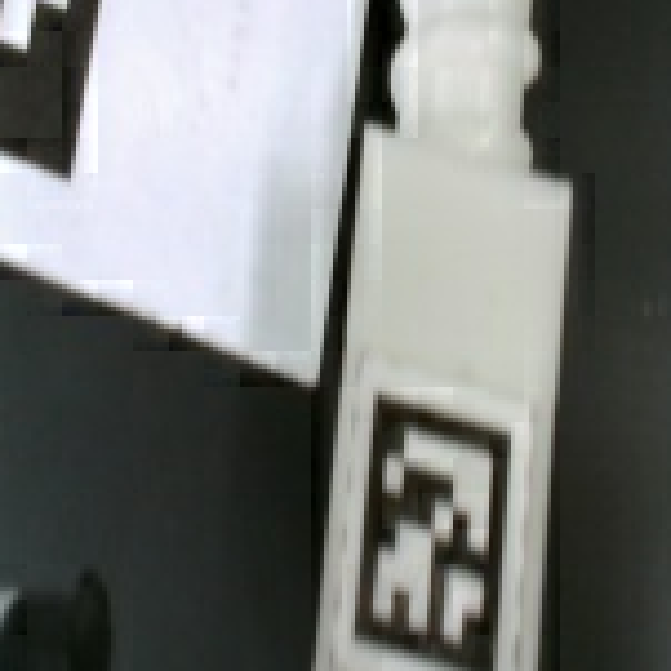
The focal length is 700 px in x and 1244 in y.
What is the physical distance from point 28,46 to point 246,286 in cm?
5.0

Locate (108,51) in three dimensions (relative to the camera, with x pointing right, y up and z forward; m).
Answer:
(-0.044, 0.031, 0.135)

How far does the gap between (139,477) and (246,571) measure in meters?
0.02

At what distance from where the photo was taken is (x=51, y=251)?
0.438 ft

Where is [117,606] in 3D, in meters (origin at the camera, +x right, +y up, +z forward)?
(-0.039, -0.027, 0.130)

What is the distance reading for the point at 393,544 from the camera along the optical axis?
0.329ft

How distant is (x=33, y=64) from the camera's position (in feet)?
0.44

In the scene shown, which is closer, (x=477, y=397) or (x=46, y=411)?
(x=477, y=397)

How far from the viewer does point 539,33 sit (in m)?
0.14

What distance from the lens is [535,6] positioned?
135 millimetres

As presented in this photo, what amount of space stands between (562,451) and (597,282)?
0.063 ft

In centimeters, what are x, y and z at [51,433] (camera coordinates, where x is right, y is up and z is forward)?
(-5.2, -1.0, 13.2)

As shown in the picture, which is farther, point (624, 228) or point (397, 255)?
point (624, 228)

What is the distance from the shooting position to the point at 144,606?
130mm

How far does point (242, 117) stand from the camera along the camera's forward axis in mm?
134

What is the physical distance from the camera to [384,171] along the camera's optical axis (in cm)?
10.3

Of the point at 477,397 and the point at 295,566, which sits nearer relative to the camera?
the point at 477,397

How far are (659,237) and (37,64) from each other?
12.0 cm

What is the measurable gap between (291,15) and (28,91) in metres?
0.05

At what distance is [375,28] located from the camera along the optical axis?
13.5 cm
